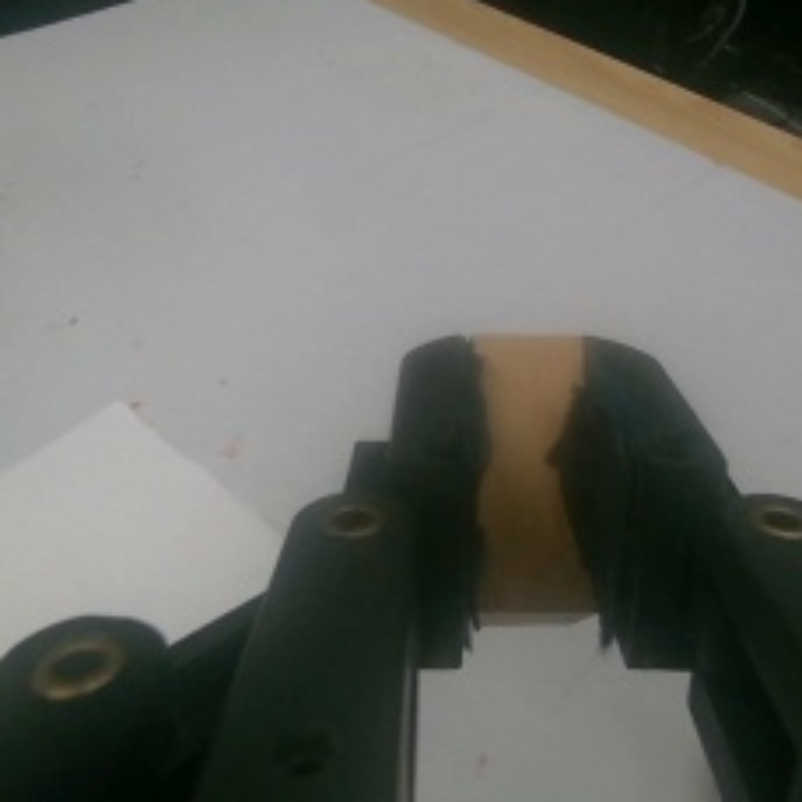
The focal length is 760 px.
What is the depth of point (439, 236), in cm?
35.5
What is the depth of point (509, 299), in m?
0.327
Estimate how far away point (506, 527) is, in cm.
9.0
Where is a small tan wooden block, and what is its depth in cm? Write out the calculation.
Pixel: (537, 583)
Edge pixels: (532, 337), (536, 620)
Apparent size = sqrt((536 - 532)^2 + (620 - 337)^2) = 283 px
True size: about 3.5 cm
Depth = focal length * true size / apparent size = 760 * 3.5 / 283 = 9.4 cm
